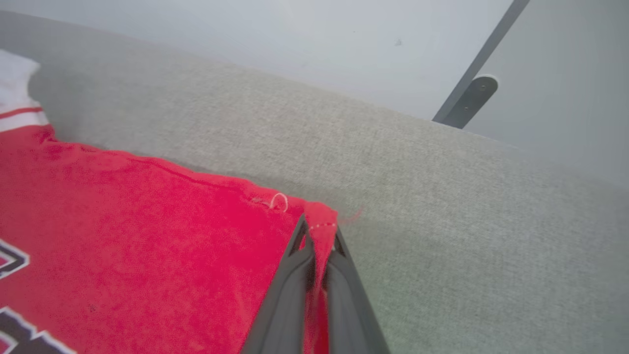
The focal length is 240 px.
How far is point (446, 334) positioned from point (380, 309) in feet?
0.152

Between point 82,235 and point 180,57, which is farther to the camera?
point 180,57

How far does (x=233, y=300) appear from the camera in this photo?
0.144 m

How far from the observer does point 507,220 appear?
0.196 metres

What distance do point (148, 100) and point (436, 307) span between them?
11.78 inches

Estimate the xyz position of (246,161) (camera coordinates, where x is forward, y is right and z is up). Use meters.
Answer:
(0.202, -0.057, 0.012)

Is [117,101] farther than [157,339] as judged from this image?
Yes

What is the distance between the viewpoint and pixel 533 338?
0.159 m

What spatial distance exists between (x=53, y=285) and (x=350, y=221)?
0.201 meters

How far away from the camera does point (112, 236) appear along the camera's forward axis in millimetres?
161

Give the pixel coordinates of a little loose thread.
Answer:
(278, 201)

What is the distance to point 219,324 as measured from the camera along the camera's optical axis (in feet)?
0.453

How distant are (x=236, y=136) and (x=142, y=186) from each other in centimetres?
8.2

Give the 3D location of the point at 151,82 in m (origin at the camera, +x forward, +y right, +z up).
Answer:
(0.240, -0.165, 0.095)

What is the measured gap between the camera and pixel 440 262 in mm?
176

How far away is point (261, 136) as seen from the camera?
0.215m

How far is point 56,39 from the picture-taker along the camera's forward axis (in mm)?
272
